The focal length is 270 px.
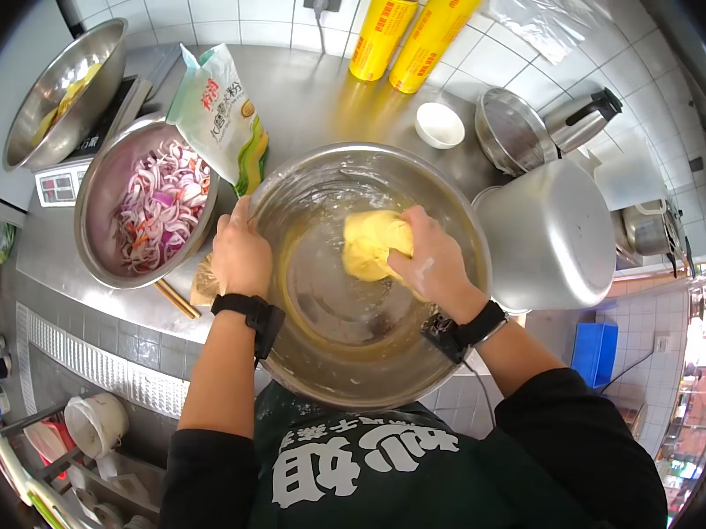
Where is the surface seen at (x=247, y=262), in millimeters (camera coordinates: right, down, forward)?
(-119, -2, 292)

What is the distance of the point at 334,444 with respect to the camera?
21.3 cm

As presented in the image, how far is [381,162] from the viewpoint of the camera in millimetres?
444

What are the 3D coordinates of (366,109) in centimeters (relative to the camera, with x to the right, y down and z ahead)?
(3.9, -44.4, 68.9)

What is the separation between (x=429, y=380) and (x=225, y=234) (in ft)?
1.194

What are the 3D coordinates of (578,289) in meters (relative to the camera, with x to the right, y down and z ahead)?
(0.389, 0.041, 0.347)

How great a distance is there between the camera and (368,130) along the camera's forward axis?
0.741 meters

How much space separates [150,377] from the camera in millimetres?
1036

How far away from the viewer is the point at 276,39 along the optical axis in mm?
533

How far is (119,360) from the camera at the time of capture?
100.9cm

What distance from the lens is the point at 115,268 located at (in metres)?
0.359

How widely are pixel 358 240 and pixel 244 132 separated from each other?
0.848 feet

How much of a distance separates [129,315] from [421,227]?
0.564 metres

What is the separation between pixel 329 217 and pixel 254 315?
0.940 ft

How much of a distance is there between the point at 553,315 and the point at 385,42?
6.155 ft

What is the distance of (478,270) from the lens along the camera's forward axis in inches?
17.23

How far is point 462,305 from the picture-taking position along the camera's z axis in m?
0.287

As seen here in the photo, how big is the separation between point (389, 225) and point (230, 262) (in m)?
0.202
